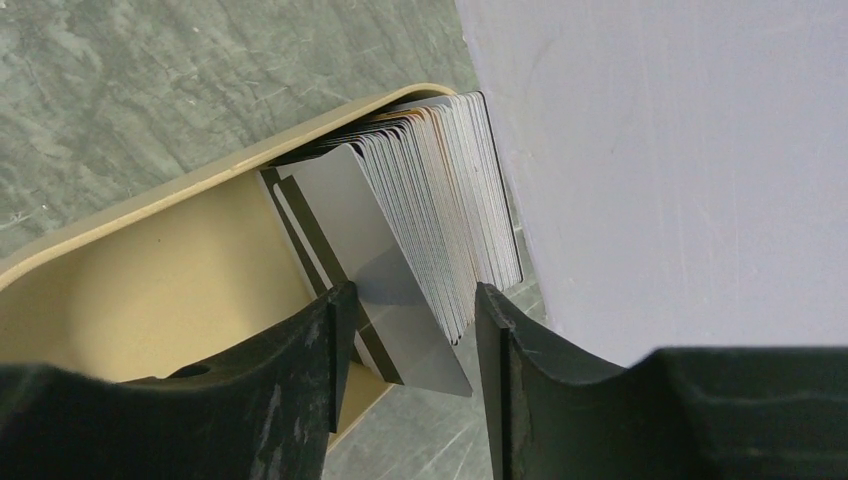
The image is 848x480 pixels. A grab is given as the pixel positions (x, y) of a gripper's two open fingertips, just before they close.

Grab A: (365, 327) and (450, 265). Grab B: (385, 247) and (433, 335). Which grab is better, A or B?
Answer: A

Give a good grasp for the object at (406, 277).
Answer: [[350, 337], [455, 251]]

